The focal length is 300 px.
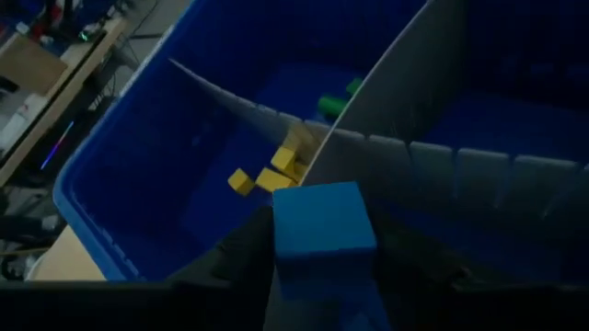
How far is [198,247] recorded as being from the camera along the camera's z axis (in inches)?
19.37

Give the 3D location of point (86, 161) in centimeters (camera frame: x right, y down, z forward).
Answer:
(-28.4, -0.9, 39.8)

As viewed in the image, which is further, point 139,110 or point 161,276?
point 139,110

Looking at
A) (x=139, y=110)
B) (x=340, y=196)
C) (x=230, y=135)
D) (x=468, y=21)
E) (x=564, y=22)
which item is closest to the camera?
(x=340, y=196)

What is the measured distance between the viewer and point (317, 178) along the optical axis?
25.8 centimetres

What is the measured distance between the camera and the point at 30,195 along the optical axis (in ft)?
7.643

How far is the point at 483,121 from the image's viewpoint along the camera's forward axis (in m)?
0.373

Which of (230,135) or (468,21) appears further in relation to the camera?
(230,135)

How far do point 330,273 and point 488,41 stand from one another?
360 mm

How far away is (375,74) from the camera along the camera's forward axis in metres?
0.265

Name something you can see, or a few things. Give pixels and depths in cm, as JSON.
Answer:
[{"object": "blue block", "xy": [321, 221], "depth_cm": 9.5}]

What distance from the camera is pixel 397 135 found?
340mm

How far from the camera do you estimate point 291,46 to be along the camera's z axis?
1.827 ft

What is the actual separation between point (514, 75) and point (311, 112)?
28.6 cm

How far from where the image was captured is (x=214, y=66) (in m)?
0.511

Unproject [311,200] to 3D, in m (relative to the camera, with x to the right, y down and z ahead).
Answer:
(0.005, 0.011, 0.101)

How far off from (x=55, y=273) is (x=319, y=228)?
986 millimetres

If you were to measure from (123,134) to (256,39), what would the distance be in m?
0.283
